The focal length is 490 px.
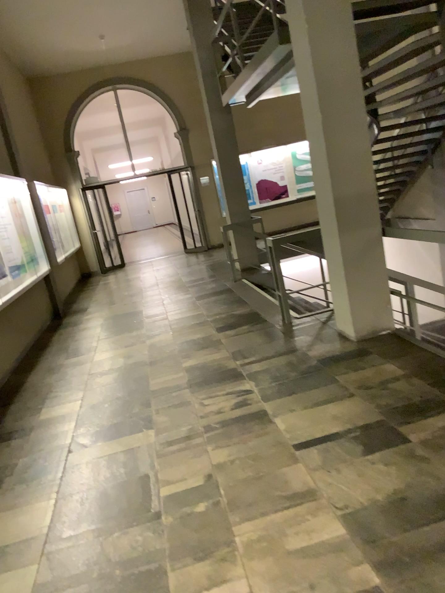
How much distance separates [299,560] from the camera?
194cm

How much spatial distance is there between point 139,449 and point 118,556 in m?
0.96

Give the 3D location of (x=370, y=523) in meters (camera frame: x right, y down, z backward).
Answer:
(0.62, 0.97, -2.05)

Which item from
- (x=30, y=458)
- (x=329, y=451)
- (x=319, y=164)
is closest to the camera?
(x=329, y=451)

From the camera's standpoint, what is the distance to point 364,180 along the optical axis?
3.89 meters

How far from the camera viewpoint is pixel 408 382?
3254 millimetres

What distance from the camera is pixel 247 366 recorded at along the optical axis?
4.13m

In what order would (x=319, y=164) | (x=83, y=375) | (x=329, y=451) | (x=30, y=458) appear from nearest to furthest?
(x=329, y=451) → (x=30, y=458) → (x=319, y=164) → (x=83, y=375)

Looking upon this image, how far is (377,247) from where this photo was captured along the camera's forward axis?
409 cm

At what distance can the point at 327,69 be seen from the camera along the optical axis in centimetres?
374

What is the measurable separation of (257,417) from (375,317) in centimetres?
157

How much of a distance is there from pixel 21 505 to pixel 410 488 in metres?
2.07

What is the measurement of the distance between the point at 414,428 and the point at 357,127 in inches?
89.8

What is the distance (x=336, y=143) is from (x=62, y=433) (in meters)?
3.02

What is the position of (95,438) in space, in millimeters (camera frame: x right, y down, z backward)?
(-870, 1018, -3385)

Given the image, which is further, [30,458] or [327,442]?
[30,458]

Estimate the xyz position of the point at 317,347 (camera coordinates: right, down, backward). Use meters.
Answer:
(0.82, 0.49, -4.19)

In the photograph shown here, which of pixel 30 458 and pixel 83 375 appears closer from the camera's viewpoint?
pixel 30 458

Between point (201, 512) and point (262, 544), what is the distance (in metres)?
0.40

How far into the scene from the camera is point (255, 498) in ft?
7.81

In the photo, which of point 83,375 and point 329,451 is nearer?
point 329,451

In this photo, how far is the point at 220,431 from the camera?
312 centimetres

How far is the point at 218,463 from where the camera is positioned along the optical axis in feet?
9.05
